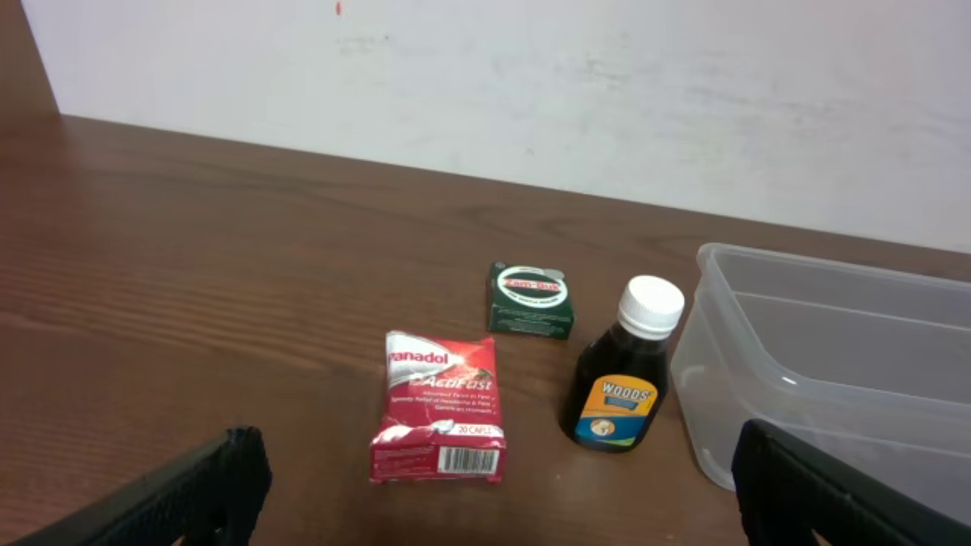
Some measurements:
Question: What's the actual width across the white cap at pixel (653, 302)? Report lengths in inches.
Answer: roughly 1 inch

